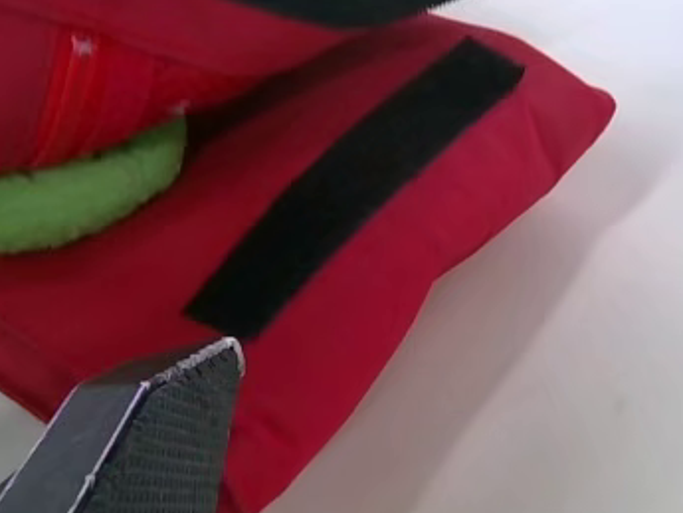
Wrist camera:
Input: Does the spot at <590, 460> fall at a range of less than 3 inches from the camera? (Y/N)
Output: N.
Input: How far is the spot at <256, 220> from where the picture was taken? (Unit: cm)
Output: It's about 20.5 centimetres away.
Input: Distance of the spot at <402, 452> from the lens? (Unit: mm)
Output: Around 188 millimetres.
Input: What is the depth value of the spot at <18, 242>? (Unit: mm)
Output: It's roughly 206 millimetres from the lens.
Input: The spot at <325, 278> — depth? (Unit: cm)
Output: I'd estimate 18.8 centimetres.
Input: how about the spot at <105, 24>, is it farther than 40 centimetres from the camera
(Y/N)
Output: N.
